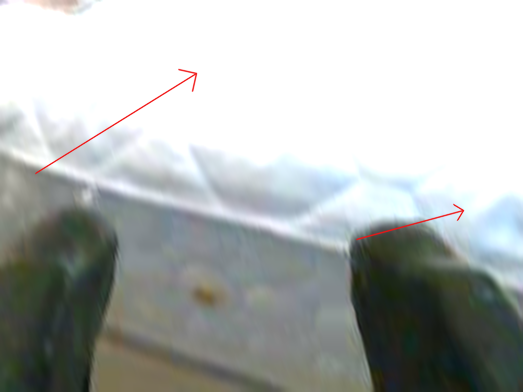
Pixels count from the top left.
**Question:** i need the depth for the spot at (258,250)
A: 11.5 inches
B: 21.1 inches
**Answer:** B

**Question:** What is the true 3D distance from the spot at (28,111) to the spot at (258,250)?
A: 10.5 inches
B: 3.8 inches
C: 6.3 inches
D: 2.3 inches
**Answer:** A

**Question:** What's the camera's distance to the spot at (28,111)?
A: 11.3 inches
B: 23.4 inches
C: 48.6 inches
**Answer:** B

